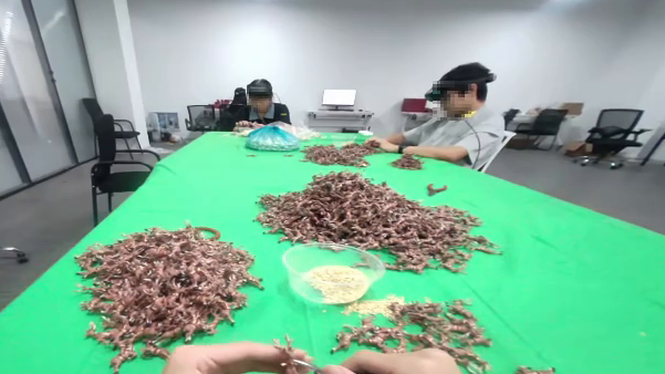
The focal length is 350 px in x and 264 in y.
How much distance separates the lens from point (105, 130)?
7.182 ft

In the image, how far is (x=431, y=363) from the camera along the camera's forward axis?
0.22 meters

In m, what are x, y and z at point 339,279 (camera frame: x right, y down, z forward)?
(0.012, 0.177, 0.503)

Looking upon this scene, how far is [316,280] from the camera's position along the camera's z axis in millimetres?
504

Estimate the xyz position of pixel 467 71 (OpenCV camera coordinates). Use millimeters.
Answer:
(579, -668, 1997)

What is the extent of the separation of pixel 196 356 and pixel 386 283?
38.2 centimetres

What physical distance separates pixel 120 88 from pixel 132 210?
441.5cm

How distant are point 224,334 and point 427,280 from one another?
343 mm

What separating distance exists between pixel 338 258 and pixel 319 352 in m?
0.26

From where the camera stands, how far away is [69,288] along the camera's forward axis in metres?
0.40

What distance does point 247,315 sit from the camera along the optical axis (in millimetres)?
406

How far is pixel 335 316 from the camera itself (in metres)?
0.43

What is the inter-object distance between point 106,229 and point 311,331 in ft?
1.69

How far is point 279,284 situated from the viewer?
1.612ft

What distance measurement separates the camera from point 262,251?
604 millimetres

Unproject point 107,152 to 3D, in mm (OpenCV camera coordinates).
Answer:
(-1433, -318, 2116)

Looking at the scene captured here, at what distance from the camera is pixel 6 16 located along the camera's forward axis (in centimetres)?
486.0
